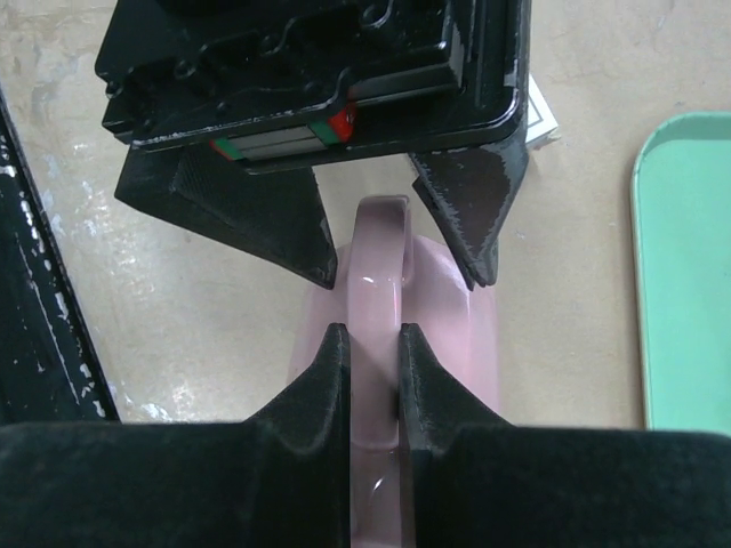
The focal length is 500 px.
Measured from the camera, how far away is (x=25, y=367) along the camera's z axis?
25.0cm

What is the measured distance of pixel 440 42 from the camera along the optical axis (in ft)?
0.254

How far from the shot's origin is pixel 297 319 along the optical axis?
26.7 cm

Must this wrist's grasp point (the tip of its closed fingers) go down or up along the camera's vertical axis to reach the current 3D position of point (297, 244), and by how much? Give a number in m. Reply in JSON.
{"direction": "up", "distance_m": 0.027}

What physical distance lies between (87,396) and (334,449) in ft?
0.753

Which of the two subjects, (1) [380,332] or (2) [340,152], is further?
(1) [380,332]

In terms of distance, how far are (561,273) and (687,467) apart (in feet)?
0.886

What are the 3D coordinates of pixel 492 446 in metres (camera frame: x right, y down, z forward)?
(0.010, 0.013, 0.037)

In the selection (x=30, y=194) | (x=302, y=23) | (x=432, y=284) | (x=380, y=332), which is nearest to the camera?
(x=302, y=23)

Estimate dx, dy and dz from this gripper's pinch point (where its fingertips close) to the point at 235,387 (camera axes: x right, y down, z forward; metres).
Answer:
(-0.072, 0.042, 0.113)

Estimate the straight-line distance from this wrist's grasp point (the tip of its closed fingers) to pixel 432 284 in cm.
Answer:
3.9

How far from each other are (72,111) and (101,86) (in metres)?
0.020

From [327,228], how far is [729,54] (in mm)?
305

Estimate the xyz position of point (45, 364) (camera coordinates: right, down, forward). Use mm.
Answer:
(-161, 46, 252)

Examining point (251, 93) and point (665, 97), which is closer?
point (251, 93)

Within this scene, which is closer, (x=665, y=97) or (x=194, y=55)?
(x=194, y=55)

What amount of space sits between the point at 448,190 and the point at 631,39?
0.899ft

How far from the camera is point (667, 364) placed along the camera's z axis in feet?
0.928

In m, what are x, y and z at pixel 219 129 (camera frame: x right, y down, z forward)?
(-0.027, -0.027, 0.095)

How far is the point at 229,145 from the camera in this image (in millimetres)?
102

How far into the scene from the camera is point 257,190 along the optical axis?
14.4cm

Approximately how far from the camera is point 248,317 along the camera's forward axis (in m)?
0.266

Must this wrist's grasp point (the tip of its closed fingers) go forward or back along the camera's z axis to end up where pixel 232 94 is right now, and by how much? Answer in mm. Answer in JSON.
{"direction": "back", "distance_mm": 55}

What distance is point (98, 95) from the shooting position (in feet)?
0.877

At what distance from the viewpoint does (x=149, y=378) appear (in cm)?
25.9

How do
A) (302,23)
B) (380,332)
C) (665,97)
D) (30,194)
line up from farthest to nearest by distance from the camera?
(665,97)
(30,194)
(380,332)
(302,23)

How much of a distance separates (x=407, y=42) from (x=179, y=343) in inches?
8.73
